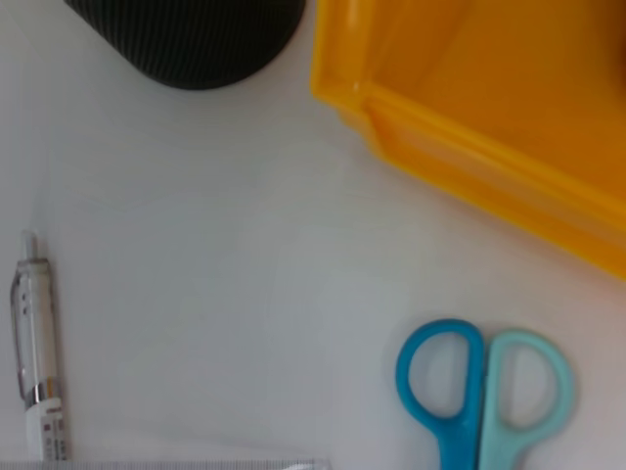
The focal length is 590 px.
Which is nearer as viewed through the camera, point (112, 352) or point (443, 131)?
point (443, 131)

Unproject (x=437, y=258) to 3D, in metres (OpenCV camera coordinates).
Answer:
(0.039, 0.007, 0.197)

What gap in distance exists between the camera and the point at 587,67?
0.20m

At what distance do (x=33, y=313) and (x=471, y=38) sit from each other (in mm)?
181

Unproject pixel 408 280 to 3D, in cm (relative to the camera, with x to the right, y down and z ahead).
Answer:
(3.0, 1.5, 19.8)

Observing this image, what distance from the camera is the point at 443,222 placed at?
0.653 feet

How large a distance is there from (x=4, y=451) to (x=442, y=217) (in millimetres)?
174

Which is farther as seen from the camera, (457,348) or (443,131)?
(457,348)

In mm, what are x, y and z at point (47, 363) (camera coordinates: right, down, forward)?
(-95, 45, 209)

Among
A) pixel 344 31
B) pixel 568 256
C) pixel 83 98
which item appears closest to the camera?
pixel 344 31

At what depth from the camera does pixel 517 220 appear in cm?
17.1

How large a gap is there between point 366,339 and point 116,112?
5.00 inches

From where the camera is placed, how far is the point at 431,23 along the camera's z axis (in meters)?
0.18

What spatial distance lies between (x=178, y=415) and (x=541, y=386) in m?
0.12

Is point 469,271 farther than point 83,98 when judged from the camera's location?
No

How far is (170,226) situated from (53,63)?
8.4 centimetres

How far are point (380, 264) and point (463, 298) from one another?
2.9cm

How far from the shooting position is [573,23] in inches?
7.92

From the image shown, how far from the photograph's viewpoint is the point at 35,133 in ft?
0.76

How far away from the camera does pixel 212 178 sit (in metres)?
0.22

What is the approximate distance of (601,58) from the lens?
19.8 centimetres

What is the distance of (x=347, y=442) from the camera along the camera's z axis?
0.631ft

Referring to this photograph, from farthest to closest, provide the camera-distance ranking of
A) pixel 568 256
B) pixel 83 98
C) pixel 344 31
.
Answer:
pixel 83 98, pixel 568 256, pixel 344 31
